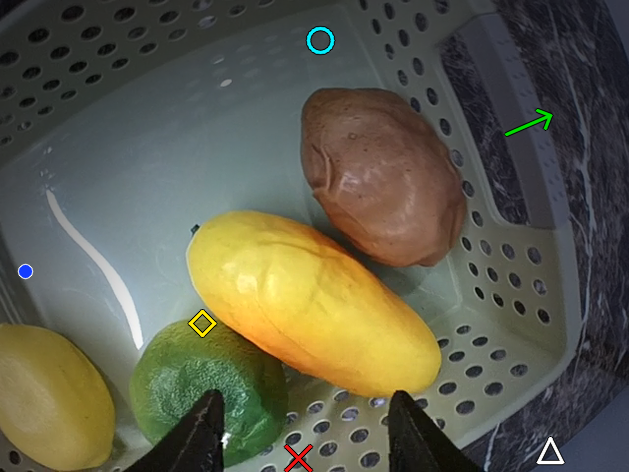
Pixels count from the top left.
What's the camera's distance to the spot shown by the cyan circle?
15.6 cm.
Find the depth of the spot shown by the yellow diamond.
13.8 cm.
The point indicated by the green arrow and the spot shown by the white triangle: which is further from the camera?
The spot shown by the white triangle.
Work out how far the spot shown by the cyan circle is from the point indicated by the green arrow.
16.8 cm.
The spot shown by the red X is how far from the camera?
12.7 cm.
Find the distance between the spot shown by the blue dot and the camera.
14.7 cm.
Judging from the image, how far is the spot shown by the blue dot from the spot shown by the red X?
17.8 cm.
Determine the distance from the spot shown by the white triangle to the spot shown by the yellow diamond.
35.8 cm.
